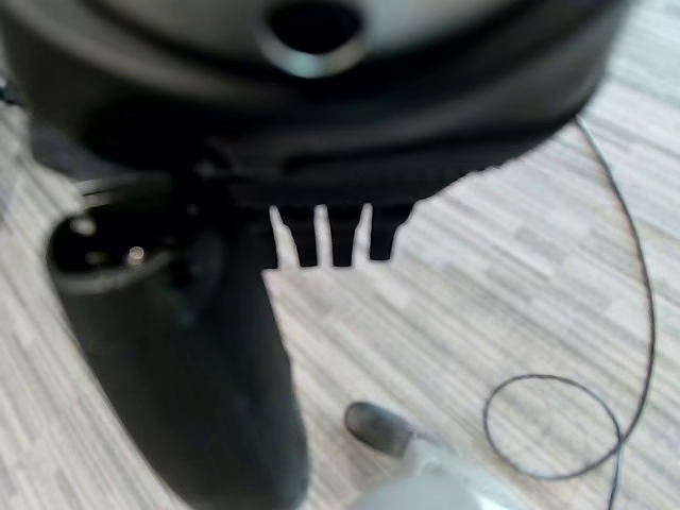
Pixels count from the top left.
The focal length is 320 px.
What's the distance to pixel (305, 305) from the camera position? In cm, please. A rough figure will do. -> 67 centimetres
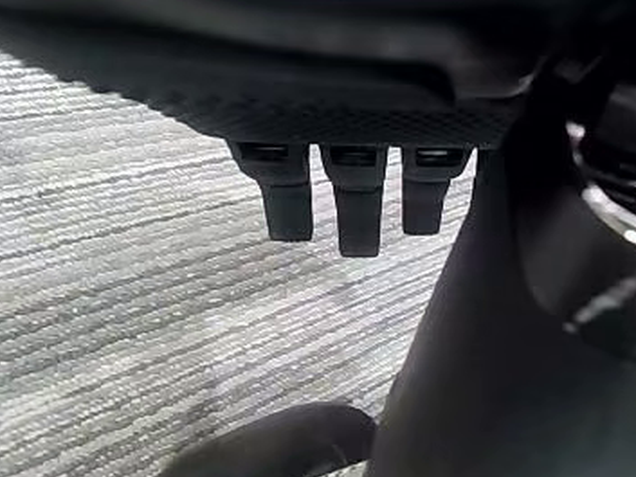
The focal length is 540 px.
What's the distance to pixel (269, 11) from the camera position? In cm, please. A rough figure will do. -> 5 centimetres
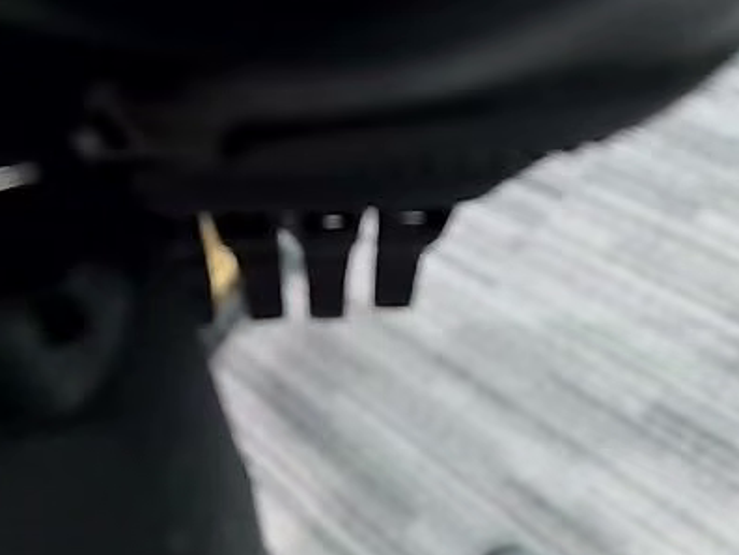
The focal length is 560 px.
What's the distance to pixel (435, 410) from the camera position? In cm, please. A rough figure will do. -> 58 centimetres
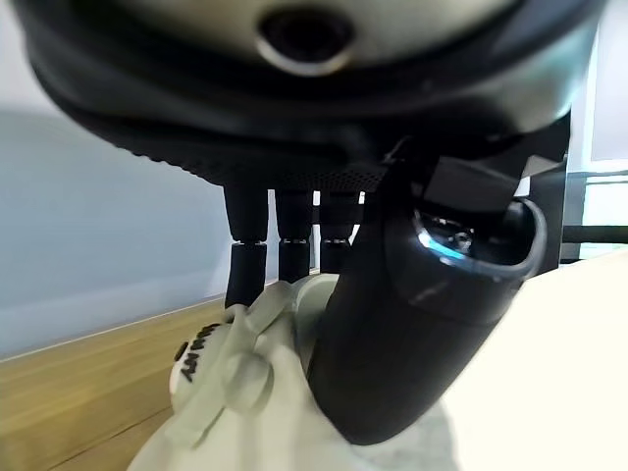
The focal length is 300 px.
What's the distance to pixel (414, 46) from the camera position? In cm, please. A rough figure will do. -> 4 centimetres
